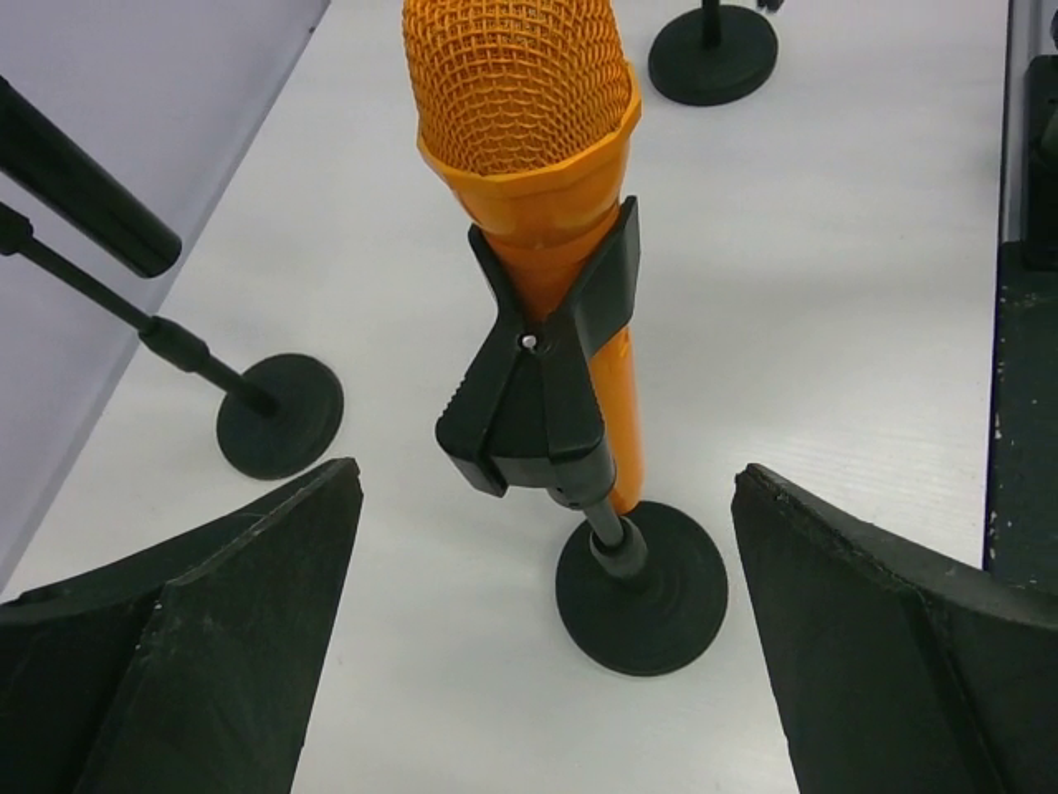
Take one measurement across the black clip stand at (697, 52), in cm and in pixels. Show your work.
True size ≈ 11.3 cm
Edges: (650, 52), (777, 52)
Size in pixels = 777 − 650 = 127 px
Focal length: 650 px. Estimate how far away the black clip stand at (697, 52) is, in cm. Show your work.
Depth = focal length × true size ÷ size in pixels = 650 × 11.3 ÷ 127 = 57.8 cm
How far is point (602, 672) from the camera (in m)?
0.404
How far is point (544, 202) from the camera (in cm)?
13.6
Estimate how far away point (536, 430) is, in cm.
14.3
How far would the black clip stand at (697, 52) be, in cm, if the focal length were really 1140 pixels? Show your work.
Depth = focal length × true size ÷ size in pixels = 1140 × 11.3 ÷ 127 = 101.4 cm
